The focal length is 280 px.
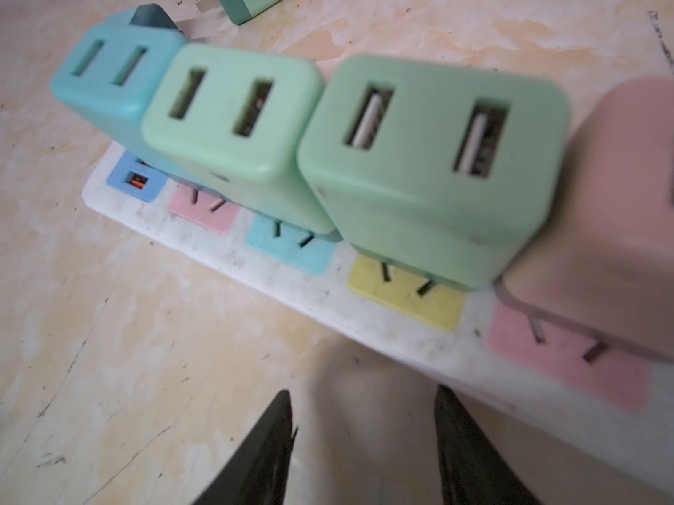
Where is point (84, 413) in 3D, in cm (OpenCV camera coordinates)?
(-11.5, 6.9, 14.1)

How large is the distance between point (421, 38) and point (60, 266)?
23.6cm

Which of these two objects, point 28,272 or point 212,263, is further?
point 28,272

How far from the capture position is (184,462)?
0.119m

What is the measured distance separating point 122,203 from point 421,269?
0.131 metres

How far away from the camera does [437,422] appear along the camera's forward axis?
90 mm

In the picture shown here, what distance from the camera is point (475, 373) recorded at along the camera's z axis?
71mm

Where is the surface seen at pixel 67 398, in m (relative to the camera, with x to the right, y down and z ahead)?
(-0.127, 0.065, 0.147)

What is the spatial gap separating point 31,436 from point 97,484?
0.048m

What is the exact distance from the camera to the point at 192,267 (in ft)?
0.483

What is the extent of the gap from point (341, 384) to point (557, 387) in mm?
69

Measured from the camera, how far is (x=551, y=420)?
6.3 centimetres

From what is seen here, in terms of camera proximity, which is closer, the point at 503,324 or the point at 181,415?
the point at 503,324

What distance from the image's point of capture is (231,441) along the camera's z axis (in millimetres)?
116

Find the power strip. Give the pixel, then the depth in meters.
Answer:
(343, 306), 0.086 meters

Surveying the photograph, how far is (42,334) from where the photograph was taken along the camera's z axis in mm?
165

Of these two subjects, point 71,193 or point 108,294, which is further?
point 71,193

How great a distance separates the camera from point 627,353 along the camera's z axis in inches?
2.35
